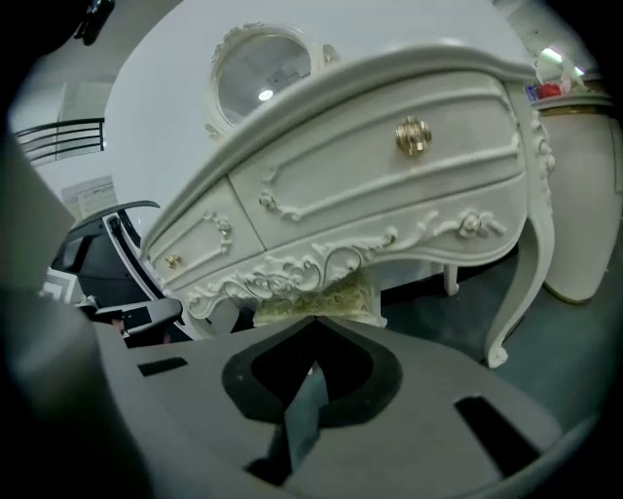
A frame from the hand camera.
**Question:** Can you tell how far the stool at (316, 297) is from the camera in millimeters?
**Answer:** Approximately 337 millimeters

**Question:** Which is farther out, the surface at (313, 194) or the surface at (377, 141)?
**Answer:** The surface at (313, 194)

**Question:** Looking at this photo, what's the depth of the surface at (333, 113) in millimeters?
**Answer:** Approximately 108 millimeters

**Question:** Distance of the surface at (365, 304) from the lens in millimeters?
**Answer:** Approximately 289 millimeters

